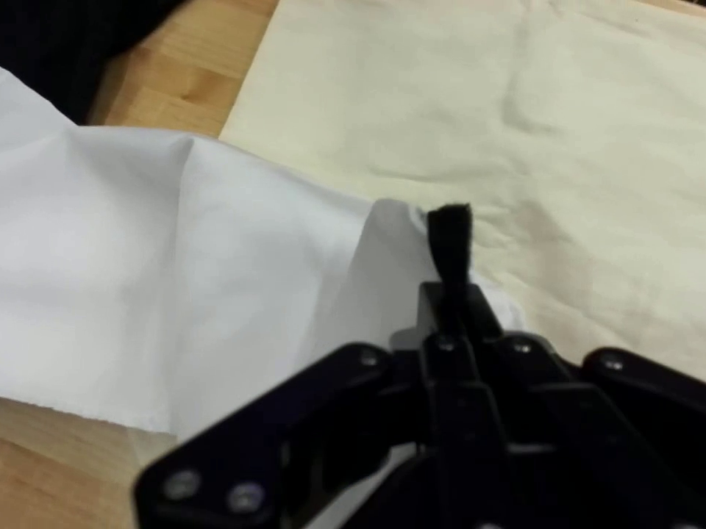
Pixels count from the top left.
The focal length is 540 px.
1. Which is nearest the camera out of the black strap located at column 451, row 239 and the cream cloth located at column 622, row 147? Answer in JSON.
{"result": "black strap"}
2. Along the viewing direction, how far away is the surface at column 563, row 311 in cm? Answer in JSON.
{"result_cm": 29.1}
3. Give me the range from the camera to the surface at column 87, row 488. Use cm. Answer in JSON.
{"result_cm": 25.9}
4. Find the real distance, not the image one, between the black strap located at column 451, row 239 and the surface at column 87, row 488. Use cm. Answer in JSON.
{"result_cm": 21.9}
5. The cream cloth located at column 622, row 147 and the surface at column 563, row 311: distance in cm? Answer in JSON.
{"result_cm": 11.1}
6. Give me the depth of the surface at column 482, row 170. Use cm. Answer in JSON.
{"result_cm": 31.8}
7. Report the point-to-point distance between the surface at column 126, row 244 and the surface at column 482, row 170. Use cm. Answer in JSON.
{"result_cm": 20.7}
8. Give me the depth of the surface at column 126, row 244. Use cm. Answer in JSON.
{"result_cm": 29.8}
